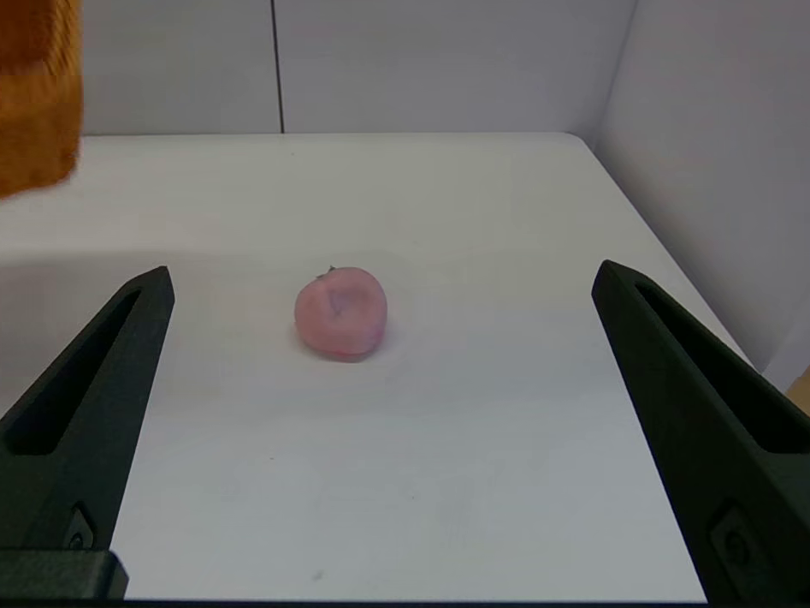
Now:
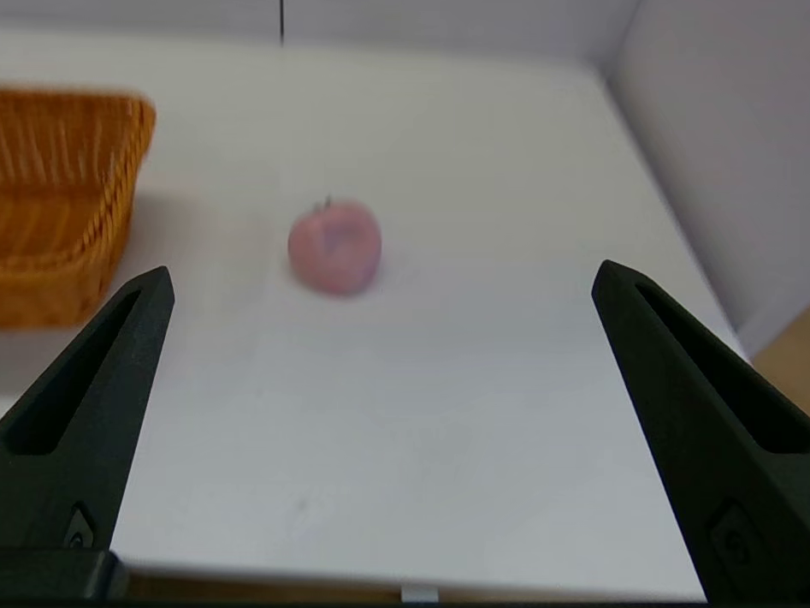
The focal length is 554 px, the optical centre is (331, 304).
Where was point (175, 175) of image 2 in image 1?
[181, 255]
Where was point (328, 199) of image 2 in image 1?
[332, 268]
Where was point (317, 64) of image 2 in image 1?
[316, 150]
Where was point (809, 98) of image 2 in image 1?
[792, 138]
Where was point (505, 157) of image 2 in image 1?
[503, 221]
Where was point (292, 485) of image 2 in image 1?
[306, 559]
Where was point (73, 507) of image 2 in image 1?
on the gripper
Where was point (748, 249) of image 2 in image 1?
[760, 289]
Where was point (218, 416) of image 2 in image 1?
[226, 488]
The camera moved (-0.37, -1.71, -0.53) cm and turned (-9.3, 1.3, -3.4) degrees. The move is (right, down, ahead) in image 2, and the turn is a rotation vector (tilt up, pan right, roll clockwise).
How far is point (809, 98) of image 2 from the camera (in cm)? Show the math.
Match in image 1: (792, 138)
Lens distortion: small
Without the rotation = (792, 138) rotated by (9.3, -1.3, 3.4) degrees = (810, 68)
Shift in y = 68 - 98 = -30 px
Pixels from centre = 68 - 304 = -236 px
Depth = (focal length * move down - pixels from centre * move ahead) / shift = (554 * (-1.71) - (-236) * (-0.53)) / (-30) = (-947.34 - 125.08) / (-30) = -1072.42 / (-30) = 35.7 cm
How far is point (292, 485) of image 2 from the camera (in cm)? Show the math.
Match in image 1: (306, 559)
Lens distortion: small
Without the rotation = (306, 559) rotated by (9.3, -1.3, 3.4) degrees = (284, 455)
Shift in y = 455 - 485 = -30 px
Pixels from centre = 455 - 304 = 151 px
Depth = (focal length * move down - pixels from centre * move ahead) / shift = (554 * (-1.71) - 151 * (-0.53)) / (-30) = (-947.34 - (-80.03)) / (-30) = -867.31 / (-30) = 28.9 cm
